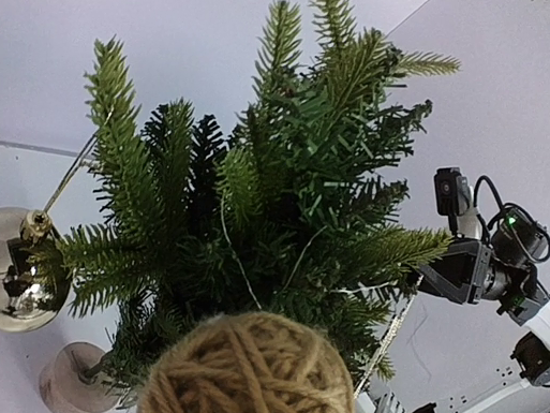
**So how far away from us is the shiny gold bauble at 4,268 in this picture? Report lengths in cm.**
It's roughly 11.6 centimeters from the lens.

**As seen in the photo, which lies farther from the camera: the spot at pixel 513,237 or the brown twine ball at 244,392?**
I'd go with the spot at pixel 513,237.

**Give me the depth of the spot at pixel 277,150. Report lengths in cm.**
Maybe 13.7 centimeters.

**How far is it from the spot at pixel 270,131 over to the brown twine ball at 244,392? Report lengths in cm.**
Around 9.7 centimeters, point to point.

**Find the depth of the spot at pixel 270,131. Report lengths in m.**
Close to 0.133 meters.

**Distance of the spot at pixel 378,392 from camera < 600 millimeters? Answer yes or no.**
no

